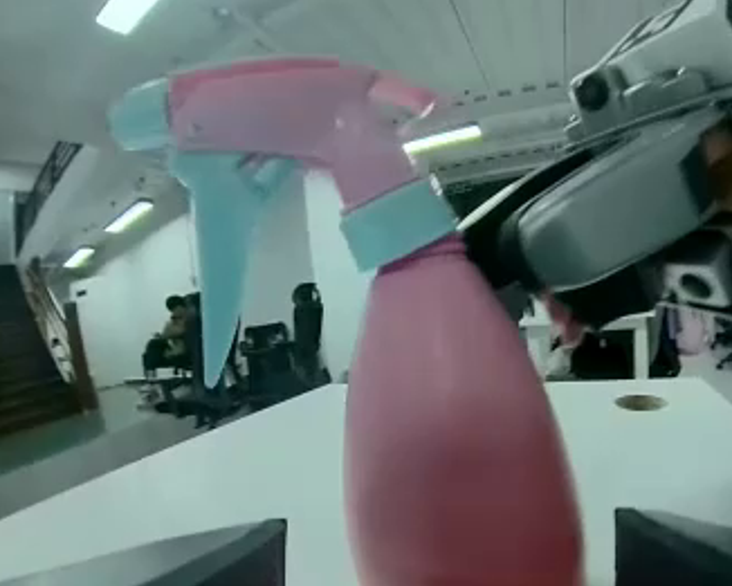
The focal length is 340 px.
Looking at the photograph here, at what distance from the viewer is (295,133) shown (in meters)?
0.094

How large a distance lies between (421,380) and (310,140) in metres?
0.069

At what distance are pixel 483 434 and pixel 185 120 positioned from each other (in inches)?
4.96

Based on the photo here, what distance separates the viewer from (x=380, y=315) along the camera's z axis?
8.2 centimetres

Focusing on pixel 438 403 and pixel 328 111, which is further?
pixel 328 111

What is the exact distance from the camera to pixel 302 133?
9.3 cm

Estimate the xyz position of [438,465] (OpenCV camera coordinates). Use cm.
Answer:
(1.4, 3.5, 6.2)

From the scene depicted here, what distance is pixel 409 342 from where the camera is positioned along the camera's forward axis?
0.244ft

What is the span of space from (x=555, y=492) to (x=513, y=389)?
0.084 ft

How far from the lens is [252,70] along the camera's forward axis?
0.325 ft

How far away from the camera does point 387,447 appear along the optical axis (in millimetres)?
68

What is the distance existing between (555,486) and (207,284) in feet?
0.401

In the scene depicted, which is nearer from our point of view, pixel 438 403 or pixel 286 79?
pixel 438 403

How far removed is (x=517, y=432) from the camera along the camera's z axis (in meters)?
0.061

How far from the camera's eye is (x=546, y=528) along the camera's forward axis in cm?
5.4

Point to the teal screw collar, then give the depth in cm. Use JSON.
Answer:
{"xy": [400, 223], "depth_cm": 8.3}

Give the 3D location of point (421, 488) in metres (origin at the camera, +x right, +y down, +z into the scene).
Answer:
(0.010, 0.040, 0.062)

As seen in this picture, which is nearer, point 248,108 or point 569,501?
point 569,501
